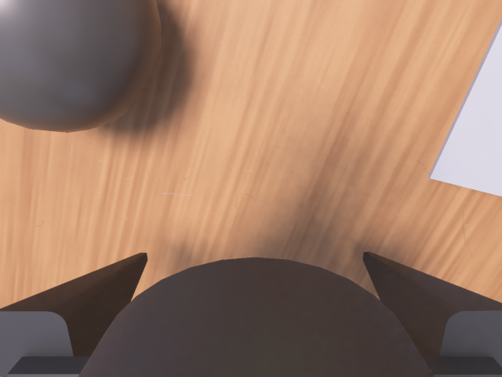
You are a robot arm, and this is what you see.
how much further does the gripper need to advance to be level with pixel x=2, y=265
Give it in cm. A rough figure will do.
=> Roughly 3 cm ahead of the tips.
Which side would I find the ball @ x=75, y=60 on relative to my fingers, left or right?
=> Looks like left.
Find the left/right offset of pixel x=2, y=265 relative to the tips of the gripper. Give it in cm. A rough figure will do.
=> It's 14 cm to the left.
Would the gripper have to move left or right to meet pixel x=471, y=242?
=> Should be right.
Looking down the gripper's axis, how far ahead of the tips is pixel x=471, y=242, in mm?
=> Close to 24 mm.
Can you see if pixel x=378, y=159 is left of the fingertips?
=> No
